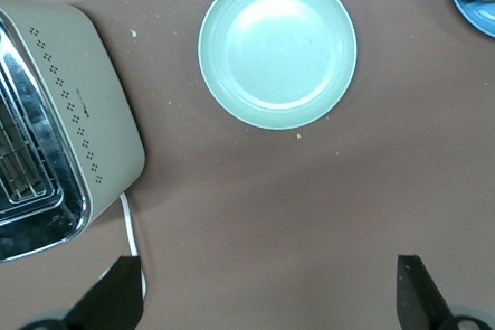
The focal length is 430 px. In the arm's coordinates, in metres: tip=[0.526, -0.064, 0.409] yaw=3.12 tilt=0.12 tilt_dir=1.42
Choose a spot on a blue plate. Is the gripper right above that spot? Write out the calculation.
Blue plate: pixel (276, 40)
Going straight down, the gripper lands at: (295, 83)
Error right in the image ~ -0.023 m
Error up in the image ~ 0.056 m
Image right, in the arm's axes = (cos(yaw), sin(yaw)) = (cos(3.12), sin(3.12)) = (-1.000, 0.022)
Image up, in the arm's axes = (-sin(yaw), cos(yaw)) = (-0.022, -1.000)
Move = error right * image right + error up * image up = -0.023 * (-1.000, 0.022) + 0.056 * (-0.022, -1.000) = (0.022, -0.057) m
Target = tip + move = (0.526, -0.064) + (0.022, -0.057) = (0.548, -0.121) m
Length of the move = sqrt(0.022**2 + (-0.057)**2) = 0.061 m
Lined up (within 0.02 m)? 0.061 >= 0.02, so no
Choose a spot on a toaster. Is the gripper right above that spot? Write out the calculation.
Toaster: pixel (28, 78)
Going straight down, the gripper lands at: (295, 83)
Error right in the image ~ -0.238 m
Error up in the image ~ 0.039 m
Image right, in the arm's axes = (cos(yaw), sin(yaw)) = (cos(3.12), sin(3.12)) = (-1.000, 0.022)
Image up, in the arm's axes = (-sin(yaw), cos(yaw)) = (-0.022, -1.000)
Move = error right * image right + error up * image up = -0.238 * (-1.000, 0.022) + 0.039 * (-0.022, -1.000) = (0.237, -0.044) m
Target = tip + move = (0.526, -0.064) + (0.237, -0.044) = (0.763, -0.108) m
Length of the move = sqrt(0.237**2 + (-0.044)**2) = 0.241 m
Lined up (within 0.02 m)? 0.241 >= 0.02, so no
